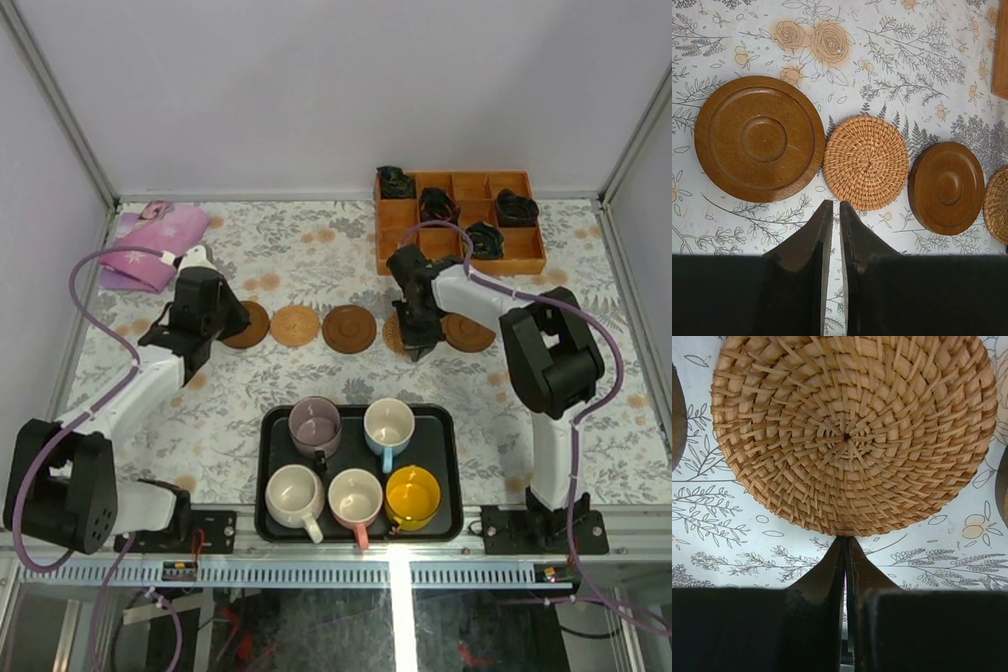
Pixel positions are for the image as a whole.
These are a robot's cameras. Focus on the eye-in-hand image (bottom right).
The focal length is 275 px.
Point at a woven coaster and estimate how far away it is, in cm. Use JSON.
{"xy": [848, 427], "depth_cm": 10.4}
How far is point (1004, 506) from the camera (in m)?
0.117
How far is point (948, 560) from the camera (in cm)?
15.7
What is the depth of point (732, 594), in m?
0.034
